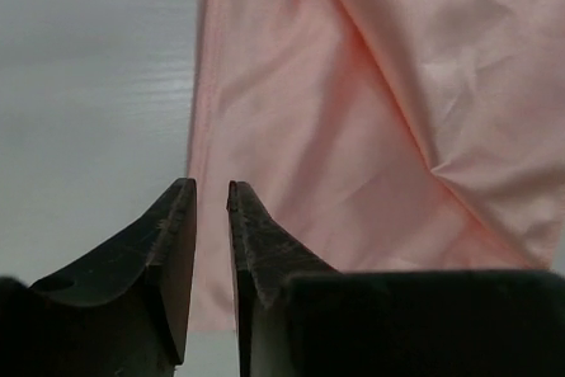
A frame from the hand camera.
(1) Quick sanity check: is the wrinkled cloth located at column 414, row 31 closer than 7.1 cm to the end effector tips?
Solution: no
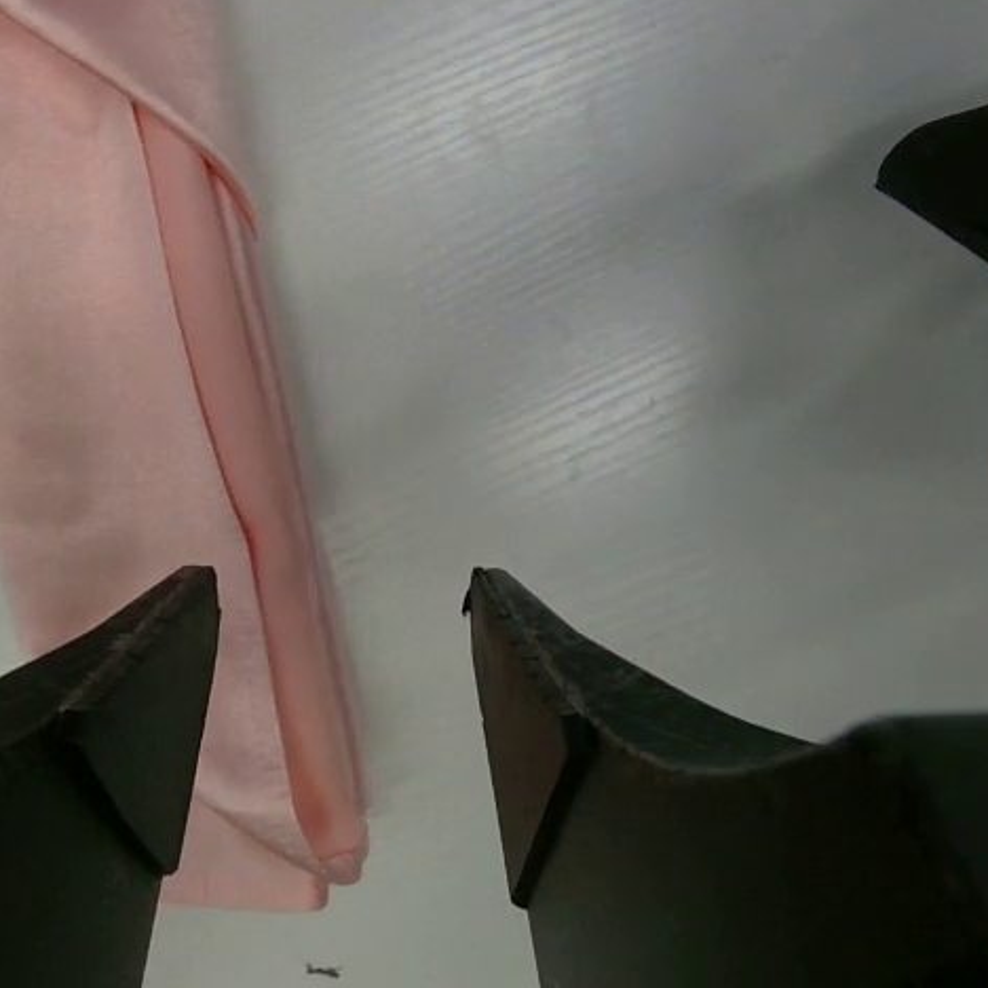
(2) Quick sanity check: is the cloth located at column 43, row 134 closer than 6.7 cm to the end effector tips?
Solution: no
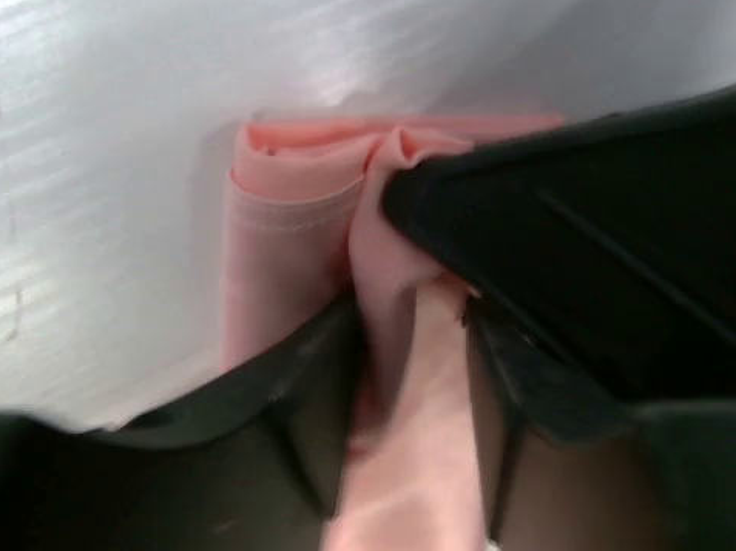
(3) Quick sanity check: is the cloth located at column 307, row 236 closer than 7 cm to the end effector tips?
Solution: yes
